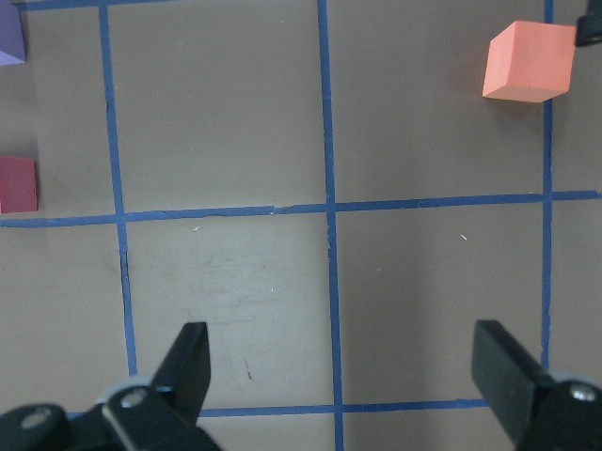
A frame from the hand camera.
### Report the point-to-point distance between the surface at (117, 90) and the surface at (106, 136). Give it in inches.
2.1

### What distance is there between the surface at (76, 295) and the surface at (328, 333)? Give it in inches.
11.7

### Give the depth of the surface at (341, 421) relative to the camera. Give it in inches.
20.4

